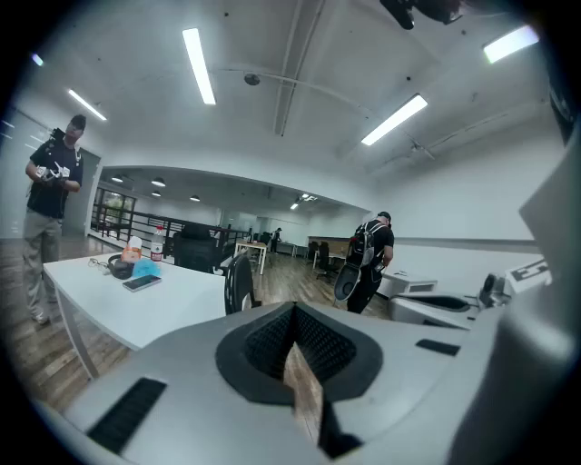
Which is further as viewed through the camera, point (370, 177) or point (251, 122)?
point (370, 177)

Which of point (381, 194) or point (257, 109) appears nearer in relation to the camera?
point (257, 109)

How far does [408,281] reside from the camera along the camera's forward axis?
1.572 metres

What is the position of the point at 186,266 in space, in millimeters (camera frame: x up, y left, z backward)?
(-360, 1198, -1297)

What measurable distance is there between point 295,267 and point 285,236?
1406 mm

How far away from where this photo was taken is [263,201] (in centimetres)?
544.3

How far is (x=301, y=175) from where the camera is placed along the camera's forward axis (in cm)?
305.2

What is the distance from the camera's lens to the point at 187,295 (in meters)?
0.458

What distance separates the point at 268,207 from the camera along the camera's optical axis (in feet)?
18.146

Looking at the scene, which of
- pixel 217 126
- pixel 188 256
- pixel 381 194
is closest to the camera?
pixel 188 256

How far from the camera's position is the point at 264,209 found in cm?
550.3

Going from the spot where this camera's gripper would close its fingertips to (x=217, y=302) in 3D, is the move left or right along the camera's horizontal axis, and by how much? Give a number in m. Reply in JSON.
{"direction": "left", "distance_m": 0.320}

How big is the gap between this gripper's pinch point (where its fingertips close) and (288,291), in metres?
2.776

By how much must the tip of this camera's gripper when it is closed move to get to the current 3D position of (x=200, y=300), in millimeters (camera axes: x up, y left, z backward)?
(-212, 385, -353)

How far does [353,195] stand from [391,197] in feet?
3.220

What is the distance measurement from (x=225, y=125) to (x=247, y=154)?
3.287 ft

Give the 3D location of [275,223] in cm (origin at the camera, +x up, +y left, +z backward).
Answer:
(44.9, 75.8, -576.5)

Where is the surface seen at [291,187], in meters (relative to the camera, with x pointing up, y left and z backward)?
(1.058, 0.036, -3.000)

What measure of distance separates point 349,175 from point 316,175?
37.82 inches

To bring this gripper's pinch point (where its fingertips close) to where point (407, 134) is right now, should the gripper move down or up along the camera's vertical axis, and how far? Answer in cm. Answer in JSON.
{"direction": "up", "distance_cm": 194.1}

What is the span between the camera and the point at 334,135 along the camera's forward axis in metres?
2.705

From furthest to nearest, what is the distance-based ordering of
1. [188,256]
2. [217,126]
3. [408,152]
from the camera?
[217,126]
[408,152]
[188,256]

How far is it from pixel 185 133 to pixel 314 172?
3.374 meters

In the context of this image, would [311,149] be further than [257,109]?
Yes

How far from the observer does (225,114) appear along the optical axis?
2.360 metres

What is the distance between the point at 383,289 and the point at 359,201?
2325 mm

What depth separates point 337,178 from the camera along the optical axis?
3233 mm
